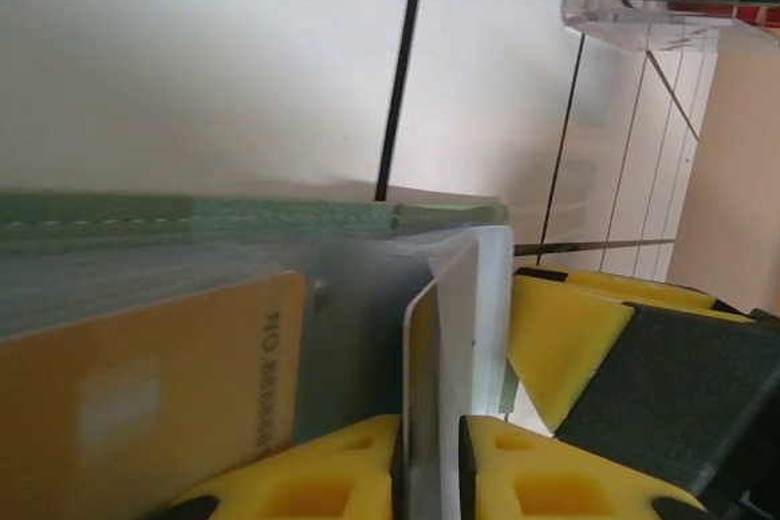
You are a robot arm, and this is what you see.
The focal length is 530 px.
If a cursor moved straight across the picture from left to right, would it pass the tan card at (148, 417) before the pale grey card at (433, 350)?
Answer: Yes.
Turned upside down by a half turn, would the image show the tan card at (148, 417) in its right half?
Answer: Yes.
To put the card holder at (268, 211) dead centre, is aiming the camera a bit more to the left the correct fix?
Answer: Yes.
To make 'the pale grey card at (433, 350) is ___ the camera than the tan card at (148, 417)' true, which would you put in the blank, farther from or closer to?
Answer: Farther from.
Turning the image 90 degrees clockwise, in which half would the card holder at (268, 211) land, bottom or top?
Answer: Top.
